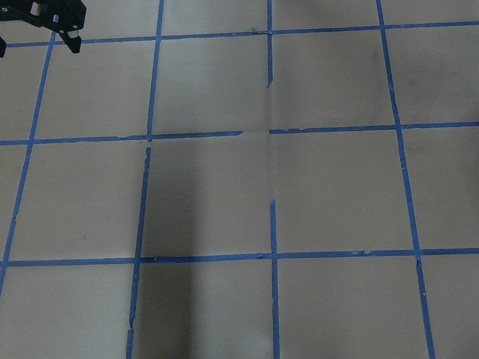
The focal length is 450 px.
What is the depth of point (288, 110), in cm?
90.1
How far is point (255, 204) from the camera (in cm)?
82.8
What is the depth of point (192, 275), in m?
0.78
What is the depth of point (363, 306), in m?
0.74
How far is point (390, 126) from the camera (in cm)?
87.3
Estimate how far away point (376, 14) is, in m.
0.99
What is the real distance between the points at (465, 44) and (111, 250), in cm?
81.1
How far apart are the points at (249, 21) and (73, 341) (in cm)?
70.2
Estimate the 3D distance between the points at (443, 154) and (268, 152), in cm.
32.9
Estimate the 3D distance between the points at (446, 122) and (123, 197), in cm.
63.2
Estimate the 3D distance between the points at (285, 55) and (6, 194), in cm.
61.5
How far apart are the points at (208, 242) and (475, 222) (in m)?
0.47
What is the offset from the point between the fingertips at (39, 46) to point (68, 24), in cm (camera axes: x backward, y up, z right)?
4.6, 1.4, 5.4
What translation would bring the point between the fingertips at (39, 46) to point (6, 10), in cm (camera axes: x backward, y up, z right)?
8.7, 1.8, 1.1
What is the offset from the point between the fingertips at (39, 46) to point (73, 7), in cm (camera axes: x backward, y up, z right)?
7.0, 2.6, 7.0
